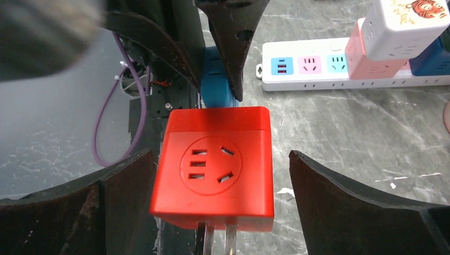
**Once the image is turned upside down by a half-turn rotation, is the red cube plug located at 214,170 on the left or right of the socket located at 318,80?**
right

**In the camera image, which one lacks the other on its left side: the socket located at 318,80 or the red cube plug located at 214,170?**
the red cube plug

